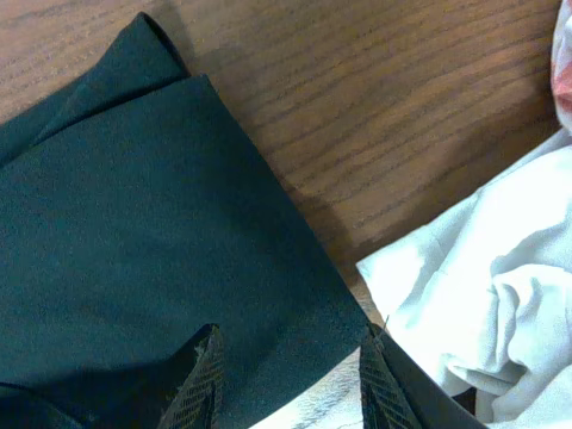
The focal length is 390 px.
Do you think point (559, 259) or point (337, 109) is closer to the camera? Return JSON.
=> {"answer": "point (559, 259)"}
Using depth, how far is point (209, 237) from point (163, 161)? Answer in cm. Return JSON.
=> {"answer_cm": 3.5}
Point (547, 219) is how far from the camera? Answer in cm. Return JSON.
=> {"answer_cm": 11.8}
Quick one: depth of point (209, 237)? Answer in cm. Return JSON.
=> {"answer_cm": 15.6}
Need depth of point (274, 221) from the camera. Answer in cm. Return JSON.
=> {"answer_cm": 15.5}
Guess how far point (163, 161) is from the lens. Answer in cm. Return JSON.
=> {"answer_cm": 15.3}
